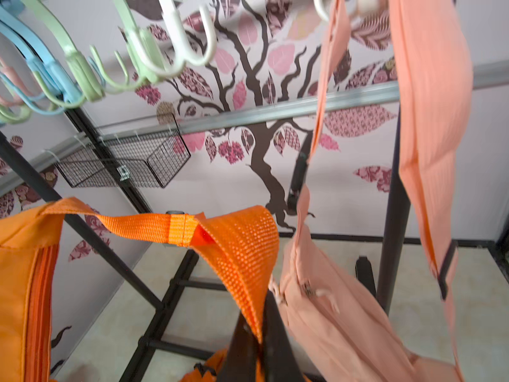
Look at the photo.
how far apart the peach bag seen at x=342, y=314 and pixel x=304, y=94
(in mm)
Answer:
Roughly 428 mm in a straight line.
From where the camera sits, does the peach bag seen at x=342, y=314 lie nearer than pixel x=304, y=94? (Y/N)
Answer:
Y
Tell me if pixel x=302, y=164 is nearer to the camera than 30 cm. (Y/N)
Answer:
Y
